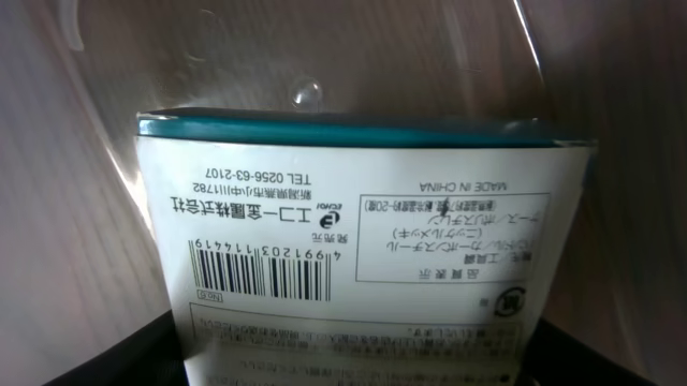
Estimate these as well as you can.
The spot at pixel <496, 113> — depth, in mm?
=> 130 mm.
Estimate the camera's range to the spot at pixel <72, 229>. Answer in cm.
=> 14.2 cm.
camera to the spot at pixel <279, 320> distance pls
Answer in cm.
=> 6.6 cm.
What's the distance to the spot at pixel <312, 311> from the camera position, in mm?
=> 65 mm.
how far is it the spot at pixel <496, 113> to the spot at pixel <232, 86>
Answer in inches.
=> 3.9 in.
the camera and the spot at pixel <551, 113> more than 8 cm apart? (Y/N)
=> Y.
